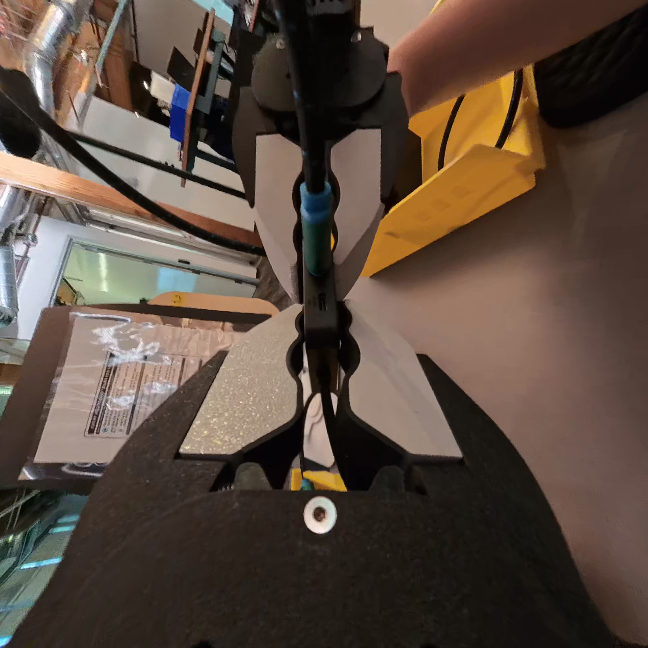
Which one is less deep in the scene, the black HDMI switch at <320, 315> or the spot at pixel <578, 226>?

The black HDMI switch at <320, 315>.

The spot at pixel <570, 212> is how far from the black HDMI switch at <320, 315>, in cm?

~27.4 centimetres.

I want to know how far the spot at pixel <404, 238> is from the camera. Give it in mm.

~351 millimetres.

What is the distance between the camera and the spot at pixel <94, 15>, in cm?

~439.3 centimetres.

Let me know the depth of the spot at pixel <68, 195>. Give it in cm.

~239.4 centimetres.

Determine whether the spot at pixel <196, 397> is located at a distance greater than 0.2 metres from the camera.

Nope.

